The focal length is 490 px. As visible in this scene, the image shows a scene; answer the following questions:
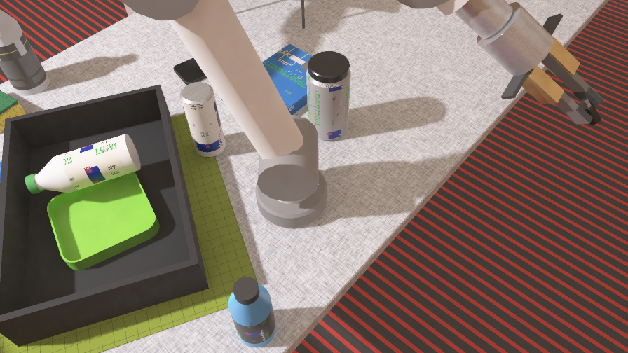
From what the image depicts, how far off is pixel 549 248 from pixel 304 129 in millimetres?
1273

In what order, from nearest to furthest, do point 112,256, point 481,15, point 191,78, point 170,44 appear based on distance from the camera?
1. point 481,15
2. point 112,256
3. point 191,78
4. point 170,44

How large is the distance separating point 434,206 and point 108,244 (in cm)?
125.9

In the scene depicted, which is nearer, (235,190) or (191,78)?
(235,190)

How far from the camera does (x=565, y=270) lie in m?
1.607

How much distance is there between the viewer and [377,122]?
3.026 feet

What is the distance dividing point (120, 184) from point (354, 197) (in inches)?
15.41

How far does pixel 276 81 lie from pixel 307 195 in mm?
325

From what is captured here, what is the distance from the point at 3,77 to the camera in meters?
2.255

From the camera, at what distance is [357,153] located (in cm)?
87.5

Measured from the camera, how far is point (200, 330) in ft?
2.223

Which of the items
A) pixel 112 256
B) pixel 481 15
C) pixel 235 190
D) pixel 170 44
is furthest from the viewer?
pixel 170 44

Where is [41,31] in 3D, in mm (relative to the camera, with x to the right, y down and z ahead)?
(-1364, -728, 2474)

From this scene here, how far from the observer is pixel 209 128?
0.815 meters

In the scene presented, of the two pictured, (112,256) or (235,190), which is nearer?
(112,256)

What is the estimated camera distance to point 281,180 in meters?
0.697

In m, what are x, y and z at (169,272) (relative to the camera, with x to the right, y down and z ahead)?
(-0.190, 0.127, 0.651)

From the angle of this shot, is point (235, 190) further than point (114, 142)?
Yes

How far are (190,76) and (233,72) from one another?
1.534 feet

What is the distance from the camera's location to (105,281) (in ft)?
2.366

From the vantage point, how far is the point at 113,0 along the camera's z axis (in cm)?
263.8

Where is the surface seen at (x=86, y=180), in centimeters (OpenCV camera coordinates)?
(-35.2, 0.6, 76.5)

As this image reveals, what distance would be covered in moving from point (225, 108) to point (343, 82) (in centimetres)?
26.8
